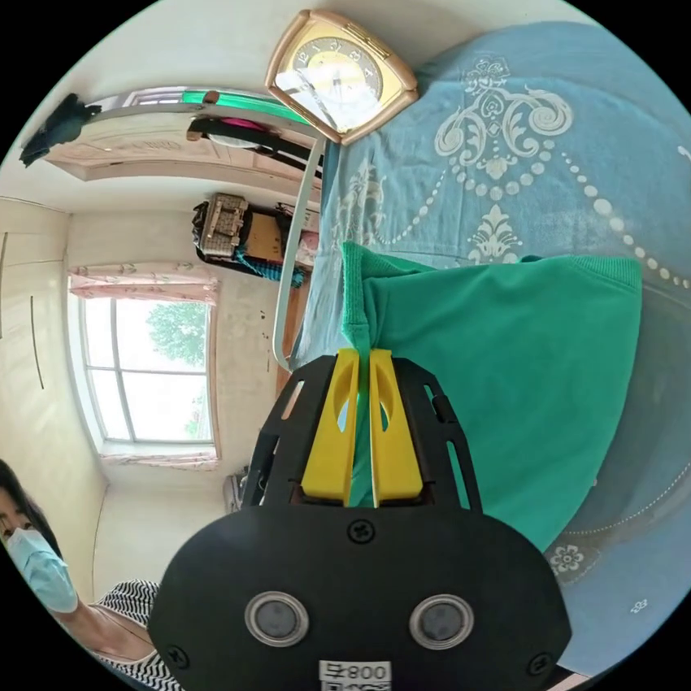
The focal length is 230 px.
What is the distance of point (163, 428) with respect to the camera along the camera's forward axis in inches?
130.61

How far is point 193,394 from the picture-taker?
347.2cm

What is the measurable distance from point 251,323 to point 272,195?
1.979 meters

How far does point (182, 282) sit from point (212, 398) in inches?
76.22

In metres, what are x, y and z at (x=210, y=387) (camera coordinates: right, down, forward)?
(-2.260, 0.675, 3.388)

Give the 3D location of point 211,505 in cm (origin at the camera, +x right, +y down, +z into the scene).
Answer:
(-283.8, 324.5, 351.3)

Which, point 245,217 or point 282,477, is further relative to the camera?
point 245,217

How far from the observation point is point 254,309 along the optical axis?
3319mm

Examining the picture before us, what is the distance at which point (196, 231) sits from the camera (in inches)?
75.49

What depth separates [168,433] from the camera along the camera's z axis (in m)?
3.375

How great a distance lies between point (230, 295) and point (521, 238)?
11.547ft

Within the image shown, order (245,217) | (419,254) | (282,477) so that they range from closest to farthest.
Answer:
(282,477), (419,254), (245,217)

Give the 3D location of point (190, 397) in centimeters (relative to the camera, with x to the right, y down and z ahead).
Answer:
(-278.3, 88.7, 346.2)

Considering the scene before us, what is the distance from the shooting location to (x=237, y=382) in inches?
136.75

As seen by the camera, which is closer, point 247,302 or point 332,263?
point 332,263

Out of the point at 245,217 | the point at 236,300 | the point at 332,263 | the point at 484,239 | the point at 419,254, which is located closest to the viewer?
the point at 484,239

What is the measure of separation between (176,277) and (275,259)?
1577 mm

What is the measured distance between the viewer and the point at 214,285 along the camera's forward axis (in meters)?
2.875

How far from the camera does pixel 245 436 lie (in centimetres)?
369.4

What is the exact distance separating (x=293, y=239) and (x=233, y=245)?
5.557 feet

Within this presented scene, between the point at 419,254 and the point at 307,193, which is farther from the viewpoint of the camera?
the point at 307,193

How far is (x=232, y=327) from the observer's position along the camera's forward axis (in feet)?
10.619

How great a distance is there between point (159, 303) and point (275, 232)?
7.193 feet
